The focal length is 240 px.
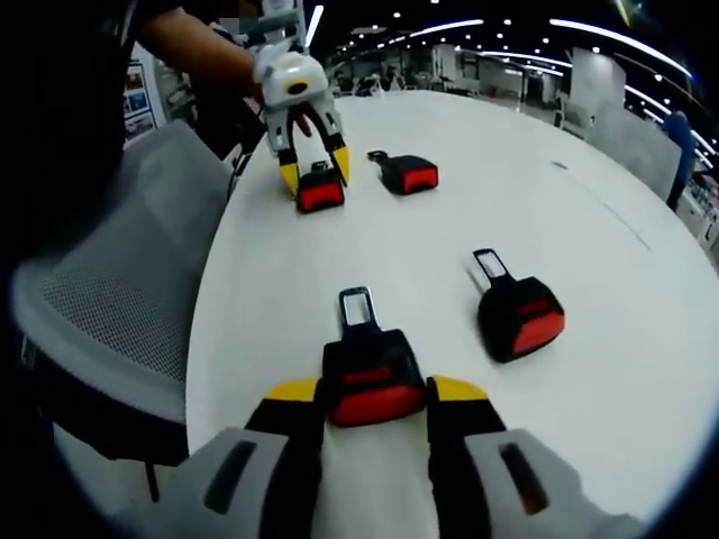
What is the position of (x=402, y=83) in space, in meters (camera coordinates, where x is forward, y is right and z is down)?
(3.475, 0.686, -3.742)

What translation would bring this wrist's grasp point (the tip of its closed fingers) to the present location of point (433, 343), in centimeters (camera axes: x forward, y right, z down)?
(1.0, 3.6, -2.1)

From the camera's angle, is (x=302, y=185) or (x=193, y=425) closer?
(x=193, y=425)

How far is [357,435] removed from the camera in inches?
4.07

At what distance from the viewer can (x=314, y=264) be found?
19.3 centimetres

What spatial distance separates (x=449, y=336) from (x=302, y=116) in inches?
13.02

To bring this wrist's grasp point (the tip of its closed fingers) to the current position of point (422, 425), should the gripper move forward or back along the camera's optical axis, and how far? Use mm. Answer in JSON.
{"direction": "back", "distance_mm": 22}

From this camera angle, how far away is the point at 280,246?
0.704 feet

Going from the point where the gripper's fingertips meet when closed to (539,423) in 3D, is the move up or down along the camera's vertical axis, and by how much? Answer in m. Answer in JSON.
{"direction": "down", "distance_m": 0.023}

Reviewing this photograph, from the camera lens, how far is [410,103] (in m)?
0.764

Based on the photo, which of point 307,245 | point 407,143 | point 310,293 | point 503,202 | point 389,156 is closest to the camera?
point 310,293

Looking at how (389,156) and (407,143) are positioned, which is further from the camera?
(407,143)

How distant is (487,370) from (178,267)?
297 mm

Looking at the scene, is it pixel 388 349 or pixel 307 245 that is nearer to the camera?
pixel 388 349

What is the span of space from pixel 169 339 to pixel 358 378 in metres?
0.181

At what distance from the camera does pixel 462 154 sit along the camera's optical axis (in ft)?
1.106

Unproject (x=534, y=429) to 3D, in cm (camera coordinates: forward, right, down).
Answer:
(8.7, 9.4, 8.7)

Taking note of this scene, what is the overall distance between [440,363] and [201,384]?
0.162m

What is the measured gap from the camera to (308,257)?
0.198 meters

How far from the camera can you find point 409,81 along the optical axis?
3.495 meters

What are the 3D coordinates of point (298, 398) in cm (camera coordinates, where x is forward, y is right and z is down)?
(8.4, -2.8, 5.0)

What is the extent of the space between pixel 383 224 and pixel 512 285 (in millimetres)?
130

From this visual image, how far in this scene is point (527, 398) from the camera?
0.333 feet

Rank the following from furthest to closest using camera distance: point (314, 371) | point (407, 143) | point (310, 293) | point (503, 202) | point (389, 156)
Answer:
point (407, 143)
point (389, 156)
point (503, 202)
point (310, 293)
point (314, 371)

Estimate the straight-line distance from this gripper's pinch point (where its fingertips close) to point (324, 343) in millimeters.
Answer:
41

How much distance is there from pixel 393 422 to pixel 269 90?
1.031 feet

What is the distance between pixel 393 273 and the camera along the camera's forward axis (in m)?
0.176
